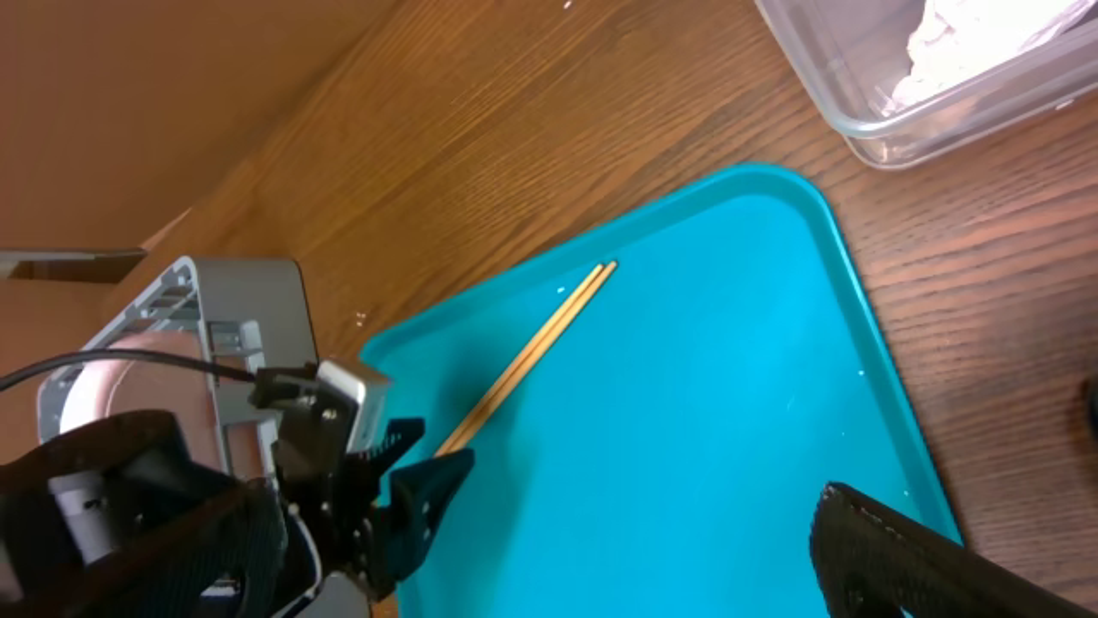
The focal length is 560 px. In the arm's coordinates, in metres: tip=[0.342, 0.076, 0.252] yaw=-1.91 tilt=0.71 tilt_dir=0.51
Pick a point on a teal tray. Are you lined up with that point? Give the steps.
Teal tray: pixel (711, 400)
Going straight down, the gripper lands at: (797, 376)
Error right in the picture: about -0.049 m
Error up in the picture: about -0.017 m
Picture right, in the arm's axes = (cos(yaw), sin(yaw)) = (cos(-1.91), sin(-1.91)) = (-0.333, -0.943)
Picture up, in the arm's axes = (-sin(yaw), cos(yaw)) = (0.943, -0.333)
Move = error right * picture right + error up * picture up = -0.049 * (-0.333, -0.943) + (-0.017) * (0.943, -0.333) = (0.000, 0.052) m
Target = tip + move = (0.342, 0.076) + (0.000, 0.052) = (0.342, 0.128) m
Distance to move = sqrt(0.000^2 + 0.052^2) = 0.052 m
Lined up (within 0.02 m)? 0.052 >= 0.02, so no
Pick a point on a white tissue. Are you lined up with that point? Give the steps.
White tissue: pixel (973, 33)
Going straight down, the gripper lands at: (797, 376)
Error right in the picture: about 0.078 m
Error up in the picture: about 0.159 m
Picture right, in the arm's axes = (cos(yaw), sin(yaw)) = (cos(-1.91), sin(-1.91)) = (-0.333, -0.943)
Picture up, in the arm's axes = (-sin(yaw), cos(yaw)) = (0.943, -0.333)
Move = error right * picture right + error up * picture up = 0.078 * (-0.333, -0.943) + 0.159 * (0.943, -0.333) = (0.124, -0.127) m
Target = tip + move = (0.342, 0.076) + (0.124, -0.127) = (0.466, -0.051) m
Distance to move = sqrt(0.124^2 + (-0.127)^2) = 0.177 m
Lined up (within 0.02 m)? 0.177 >= 0.02, so no
